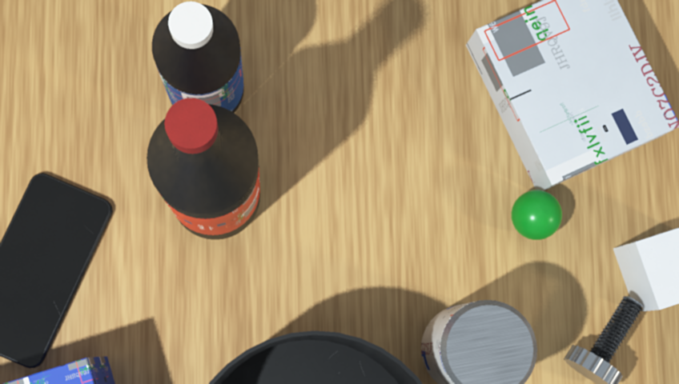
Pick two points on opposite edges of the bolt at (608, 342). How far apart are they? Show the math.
Actual span ≈ 7.6 cm
Endpoints: (586, 377), (637, 301)
Span in pixels = √((637 - 586)² + (377 - 301)²) = 92 px
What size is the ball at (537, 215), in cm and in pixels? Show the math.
Actual span ≈ 4.2 cm
Endpoints: (511, 215), (561, 215)
Span in pixels = 561 - 511 = 50 px
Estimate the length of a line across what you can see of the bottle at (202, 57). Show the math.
Actual span ≈ 6.4 cm
Endpoints: (154, 62), (240, 54)
Span in pixels = √((240 - 154)² + (62 - 54)²) = 86 px
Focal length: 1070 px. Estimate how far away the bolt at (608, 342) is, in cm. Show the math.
Distance = focal length · actual span / span in pixels = 1070 · 7.6 / 92 = 88.4 cm
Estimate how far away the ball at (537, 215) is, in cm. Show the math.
Distance = focal length · actual span / span in pixels = 1070 · 4.2 / 50 = 89.9 cm
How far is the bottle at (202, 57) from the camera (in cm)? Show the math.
Distance = focal length · actual span / span in pixels = 1070 · 6.4 / 86 = 79.6 cm
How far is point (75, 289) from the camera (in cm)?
88.8
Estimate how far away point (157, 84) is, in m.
0.925
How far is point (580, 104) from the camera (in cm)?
89.6
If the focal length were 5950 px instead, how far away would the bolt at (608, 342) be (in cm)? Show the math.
Distance = focal length · actual span / span in pixels = 5950 · 7.6 / 92 = 491.5 cm
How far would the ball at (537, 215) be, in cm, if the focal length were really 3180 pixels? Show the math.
Distance = focal length · actual span / span in pixels = 3180 · 4.2 / 50 = 267.1 cm
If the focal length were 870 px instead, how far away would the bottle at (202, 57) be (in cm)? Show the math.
Distance = focal length · actual span / span in pixels = 870 · 6.4 / 86 = 64.7 cm
